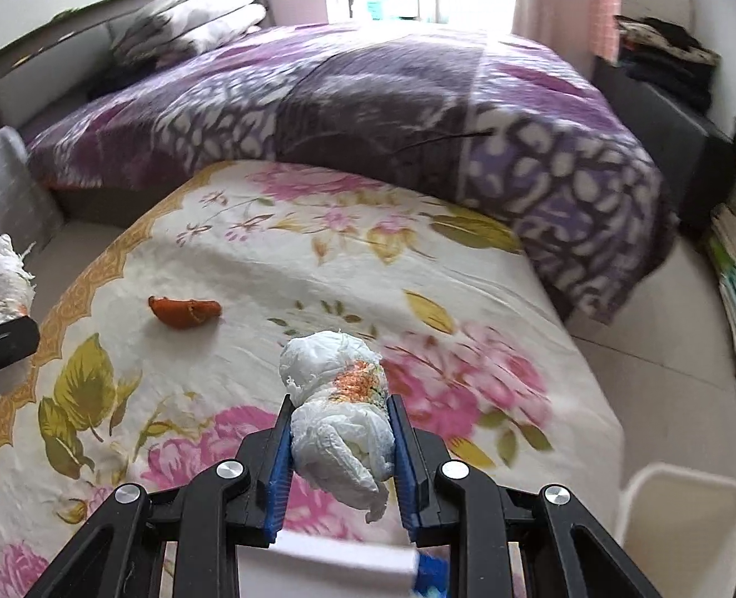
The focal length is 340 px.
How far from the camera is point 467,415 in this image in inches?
8.71

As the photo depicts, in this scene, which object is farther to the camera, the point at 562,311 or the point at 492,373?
the point at 562,311

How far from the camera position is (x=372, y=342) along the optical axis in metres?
0.261

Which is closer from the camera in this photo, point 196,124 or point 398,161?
point 398,161

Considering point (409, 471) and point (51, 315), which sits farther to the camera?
point (51, 315)

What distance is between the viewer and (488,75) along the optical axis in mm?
470

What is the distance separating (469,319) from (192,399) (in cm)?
23.0

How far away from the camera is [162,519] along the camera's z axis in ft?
0.178

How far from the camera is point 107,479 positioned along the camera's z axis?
0.183 m

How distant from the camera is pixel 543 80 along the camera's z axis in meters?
0.480

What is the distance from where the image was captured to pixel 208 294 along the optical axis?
0.297 m

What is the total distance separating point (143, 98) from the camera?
23.44 inches

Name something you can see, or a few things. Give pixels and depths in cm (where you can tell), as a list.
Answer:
- shorter white tissue wad (339, 403): 9.5 cm
- orange peel (184, 311): 26.3 cm
- white box (345, 565): 13.2 cm
- white bin (678, 531)

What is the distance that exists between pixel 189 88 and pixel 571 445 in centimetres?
83.5

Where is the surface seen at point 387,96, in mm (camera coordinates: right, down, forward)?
(29, -259, 385)

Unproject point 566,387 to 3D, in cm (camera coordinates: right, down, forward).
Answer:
(16.5, 6.9, 24.2)

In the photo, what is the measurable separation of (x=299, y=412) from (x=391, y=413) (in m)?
0.028

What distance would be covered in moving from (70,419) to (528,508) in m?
0.348
